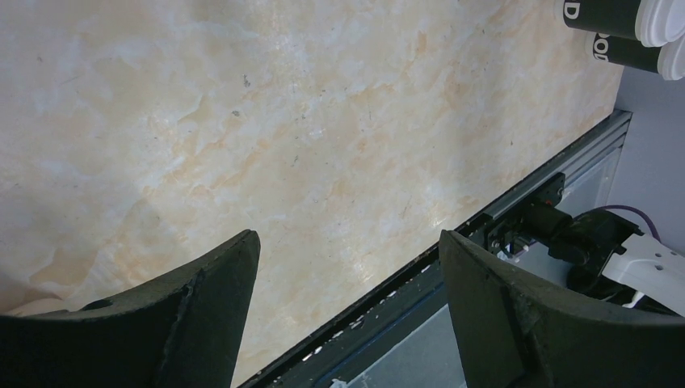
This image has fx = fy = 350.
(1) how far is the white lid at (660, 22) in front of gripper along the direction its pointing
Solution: ~270 mm.
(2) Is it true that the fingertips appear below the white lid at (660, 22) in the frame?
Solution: Yes.
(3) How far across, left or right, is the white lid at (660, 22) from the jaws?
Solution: Right by 309 mm.
